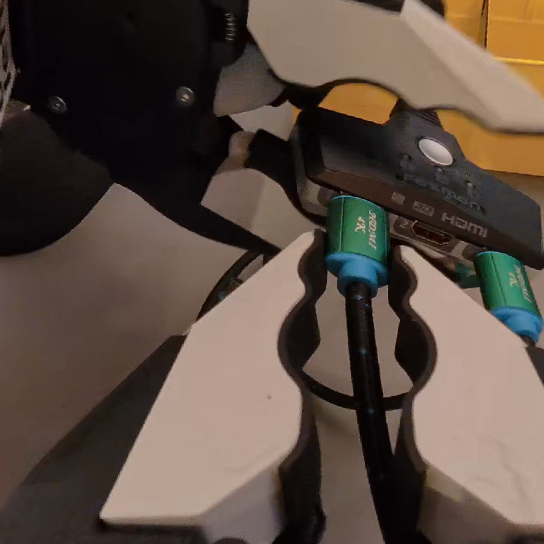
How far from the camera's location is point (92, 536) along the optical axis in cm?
6.5

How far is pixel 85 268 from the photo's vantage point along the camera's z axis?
0.385 m

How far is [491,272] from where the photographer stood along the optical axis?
5.50 inches

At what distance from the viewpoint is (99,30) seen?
0.153 metres

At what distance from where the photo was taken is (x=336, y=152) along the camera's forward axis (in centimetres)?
15.3

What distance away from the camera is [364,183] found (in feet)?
0.485

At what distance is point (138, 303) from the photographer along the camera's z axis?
355mm

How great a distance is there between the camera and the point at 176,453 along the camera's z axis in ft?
0.244

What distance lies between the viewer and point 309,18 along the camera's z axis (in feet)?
0.447
